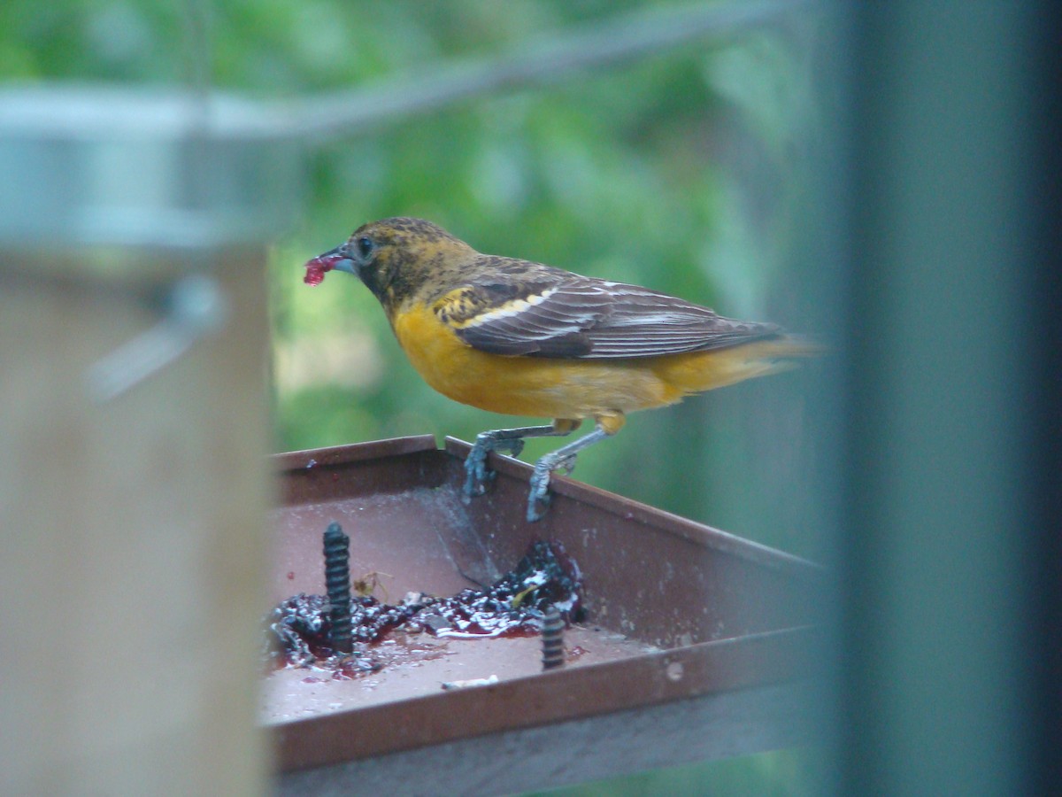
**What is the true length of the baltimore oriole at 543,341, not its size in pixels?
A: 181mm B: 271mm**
A

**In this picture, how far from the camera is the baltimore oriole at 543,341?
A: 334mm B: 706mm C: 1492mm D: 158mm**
B

